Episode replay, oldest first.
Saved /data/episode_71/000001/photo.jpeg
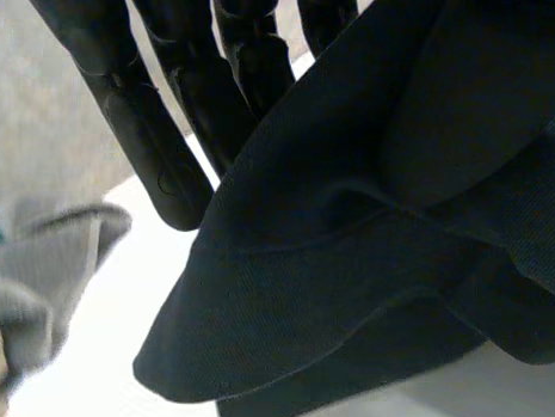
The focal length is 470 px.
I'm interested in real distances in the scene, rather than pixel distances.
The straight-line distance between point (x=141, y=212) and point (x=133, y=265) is 0.111 m.
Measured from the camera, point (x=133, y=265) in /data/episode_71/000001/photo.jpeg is 0.402 m away.
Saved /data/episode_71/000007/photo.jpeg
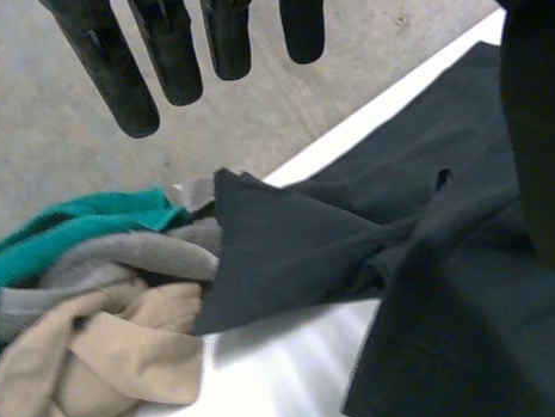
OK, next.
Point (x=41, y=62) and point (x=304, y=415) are 0.559 m apart.
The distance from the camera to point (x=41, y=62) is 0.615 m.
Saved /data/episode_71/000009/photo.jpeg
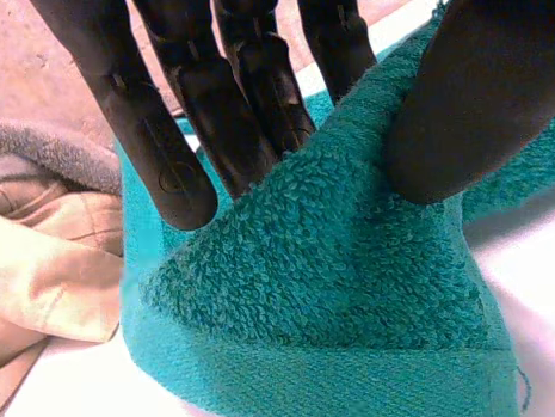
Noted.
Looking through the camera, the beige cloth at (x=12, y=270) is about 0.242 m away.
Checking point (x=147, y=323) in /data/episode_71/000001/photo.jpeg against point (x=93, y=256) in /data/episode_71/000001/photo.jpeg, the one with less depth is point (x=147, y=323) in /data/episode_71/000001/photo.jpeg.
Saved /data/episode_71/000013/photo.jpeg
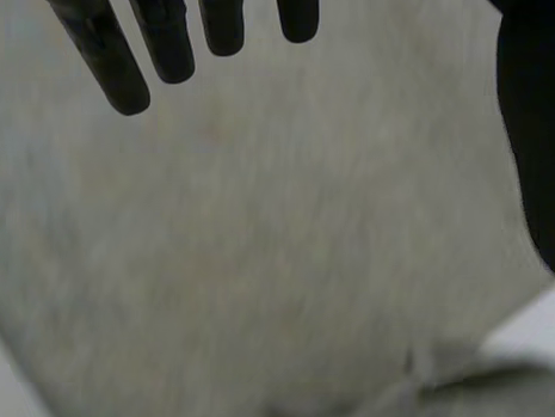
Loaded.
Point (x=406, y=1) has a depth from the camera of 0.588 m.
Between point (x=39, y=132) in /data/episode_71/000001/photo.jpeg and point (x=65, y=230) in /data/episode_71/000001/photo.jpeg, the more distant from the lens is point (x=39, y=132) in /data/episode_71/000001/photo.jpeg.
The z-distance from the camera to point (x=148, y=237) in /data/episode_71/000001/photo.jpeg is 0.437 m.
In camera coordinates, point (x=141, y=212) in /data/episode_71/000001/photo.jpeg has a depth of 0.501 m.
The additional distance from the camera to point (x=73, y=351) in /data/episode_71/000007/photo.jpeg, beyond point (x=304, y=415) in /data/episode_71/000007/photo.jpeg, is 0.066 m.
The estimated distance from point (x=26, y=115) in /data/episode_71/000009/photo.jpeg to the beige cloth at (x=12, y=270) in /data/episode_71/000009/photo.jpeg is 0.390 m.
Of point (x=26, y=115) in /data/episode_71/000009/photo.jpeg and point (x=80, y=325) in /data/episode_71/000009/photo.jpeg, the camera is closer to point (x=80, y=325) in /data/episode_71/000009/photo.jpeg.
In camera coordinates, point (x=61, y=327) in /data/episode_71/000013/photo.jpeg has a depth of 0.523 m.
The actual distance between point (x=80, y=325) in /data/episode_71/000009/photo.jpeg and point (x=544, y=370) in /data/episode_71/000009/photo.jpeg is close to 0.216 m.
